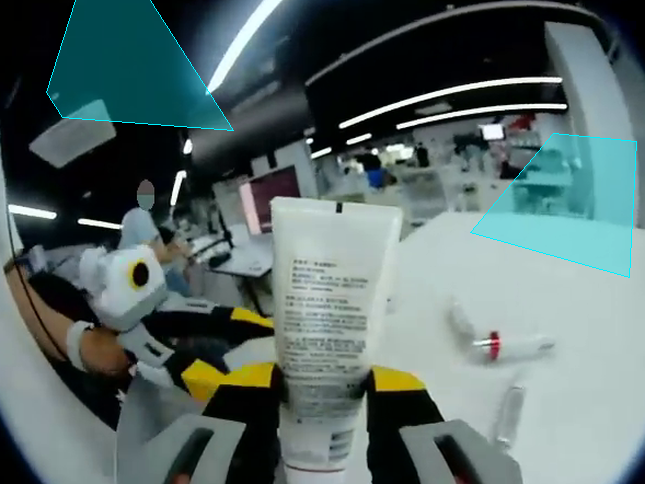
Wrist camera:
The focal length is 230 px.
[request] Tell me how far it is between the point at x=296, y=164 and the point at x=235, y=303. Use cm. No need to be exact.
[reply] Around 141 cm
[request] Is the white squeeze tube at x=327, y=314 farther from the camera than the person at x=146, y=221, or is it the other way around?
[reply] The person
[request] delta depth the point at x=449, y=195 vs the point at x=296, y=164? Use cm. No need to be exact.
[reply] Around 110 cm
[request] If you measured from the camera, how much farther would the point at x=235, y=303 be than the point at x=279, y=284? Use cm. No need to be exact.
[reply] Around 163 cm
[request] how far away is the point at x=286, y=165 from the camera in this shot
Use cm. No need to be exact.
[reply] Around 70 cm
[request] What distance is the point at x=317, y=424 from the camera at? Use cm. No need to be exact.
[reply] Around 10 cm
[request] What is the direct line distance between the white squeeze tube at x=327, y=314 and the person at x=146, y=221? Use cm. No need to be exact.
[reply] Around 125 cm
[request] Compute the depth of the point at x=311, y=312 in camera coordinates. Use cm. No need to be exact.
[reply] Around 9 cm
